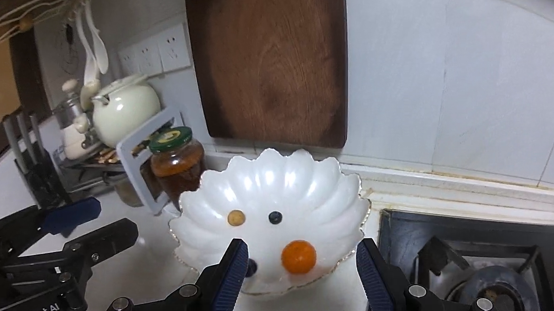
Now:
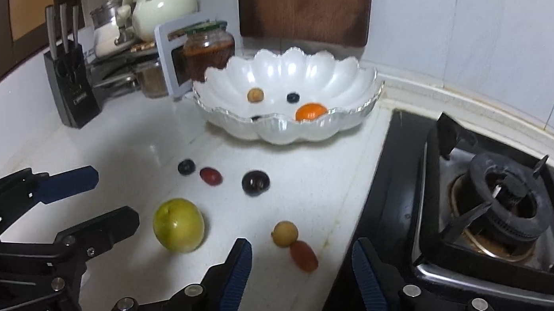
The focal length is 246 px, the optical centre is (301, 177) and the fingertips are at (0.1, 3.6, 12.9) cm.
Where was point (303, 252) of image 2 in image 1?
out of view
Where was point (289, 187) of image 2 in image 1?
out of view
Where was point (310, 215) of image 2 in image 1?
out of view
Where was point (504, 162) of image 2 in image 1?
[495, 272]
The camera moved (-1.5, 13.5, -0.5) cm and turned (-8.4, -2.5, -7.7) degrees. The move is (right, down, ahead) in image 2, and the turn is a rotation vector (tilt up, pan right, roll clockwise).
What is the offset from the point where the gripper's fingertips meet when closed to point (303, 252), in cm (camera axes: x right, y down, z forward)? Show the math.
Same point in image 1: out of view, so can't triangulate
Estimated depth ≈ 19.5 cm
Right of the camera ≈ 0.2 cm
Down from the camera ≈ 6.2 cm
From the fingertips = (right, down, depth) - fingertips = (0.2, 6.2, 19.5) - (0.1, 3.6, 12.9) = (0.1, 2.6, 6.6) cm
If I closed now, would that point be between the fingertips? no
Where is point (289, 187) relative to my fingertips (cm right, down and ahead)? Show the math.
Same point in image 1: out of view, so can't triangulate
Estimated depth ≈ 26.6 cm
Right of the camera = (x - centre x) · depth / focal length = (289 - 301) · 26.6 / 246 = -1.3 cm
Down from the camera = (y - centre y) · depth / focal length = (187 - 177) · 26.6 / 246 = 1.1 cm
From the fingertips = (right, down, depth) - fingertips = (-1.3, 1.1, 26.6) - (0.1, 3.6, 12.9) = (-1.4, -2.5, 13.7) cm
If I closed now, would that point be between the fingertips? no
